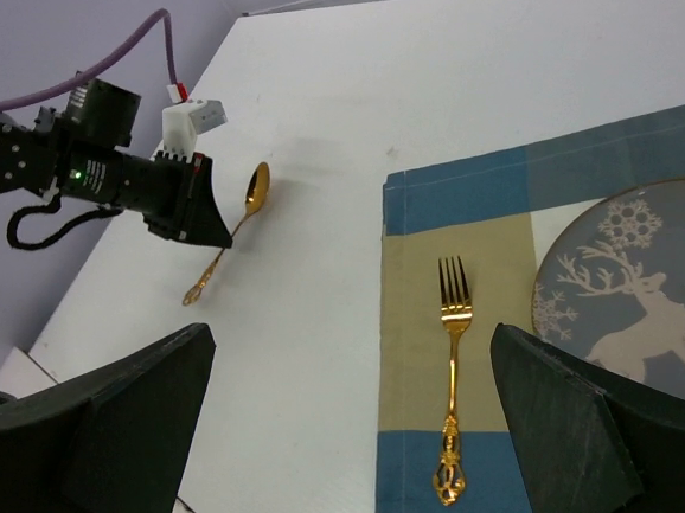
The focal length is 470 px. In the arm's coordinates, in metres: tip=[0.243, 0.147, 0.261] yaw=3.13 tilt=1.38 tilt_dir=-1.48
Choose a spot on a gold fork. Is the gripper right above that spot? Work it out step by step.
Gold fork: at (452, 364)
Where the gripper would land: (512, 440)
Error right in the image ≈ -0.040 m
Error up in the image ≈ 0.065 m
Image right, in the arm's axes = (cos(yaw), sin(yaw)) = (cos(3.13), sin(3.13)) = (-1.000, 0.012)
Image up, in the arm's axes = (-sin(yaw), cos(yaw)) = (-0.012, -1.000)
Move = error right × image right + error up × image up = -0.040 × (-1.000, 0.012) + 0.065 × (-0.012, -1.000) = (0.039, -0.065) m
Goal = tip + move = (0.243, 0.147) + (0.039, -0.065) = (0.282, 0.082) m
Distance to move = √(0.039² + (-0.065)²) = 0.076 m
Lined up (within 0.02 m)? 0.076 ≥ 0.02, so no
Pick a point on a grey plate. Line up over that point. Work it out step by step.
Grey plate: at (638, 316)
Where the gripper would land: (512, 440)
Error right in the image ≈ 0.105 m
Error up in the image ≈ 0.079 m
Image right, in the arm's axes = (cos(yaw), sin(yaw)) = (cos(3.13), sin(3.13)) = (-1.000, 0.012)
Image up, in the arm's axes = (-sin(yaw), cos(yaw)) = (-0.012, -1.000)
Move = error right × image right + error up × image up = 0.105 × (-1.000, 0.012) + 0.079 × (-0.012, -1.000) = (-0.106, -0.078) m
Goal = tip + move = (0.243, 0.147) + (-0.106, -0.078) = (0.137, 0.069) m
Distance to move = √((-0.106)² + (-0.078)²) = 0.132 m
Lined up to begin with (within 0.02 m)? 0.132 ≥ 0.02, so no
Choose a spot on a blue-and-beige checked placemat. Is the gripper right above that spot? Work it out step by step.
Blue-and-beige checked placemat: at (472, 192)
Where the gripper would land: (512, 440)
Error right in the image ≈ -0.001 m
Error up in the image ≈ 0.235 m
Image right, in the arm's axes = (cos(yaw), sin(yaw)) = (cos(3.13), sin(3.13)) = (-1.000, 0.012)
Image up, in the arm's axes = (-sin(yaw), cos(yaw)) = (-0.012, -1.000)
Move = error right × image right + error up × image up = -0.001 × (-1.000, 0.012) + 0.235 × (-0.012, -1.000) = (-0.002, -0.235) m
Goal = tip + move = (0.243, 0.147) + (-0.002, -0.235) = (0.241, -0.088) m
Distance to move = √((-0.002)² + (-0.235)²) = 0.235 m
Lined up (within 0.02 m)? 0.235 ≥ 0.02, so no
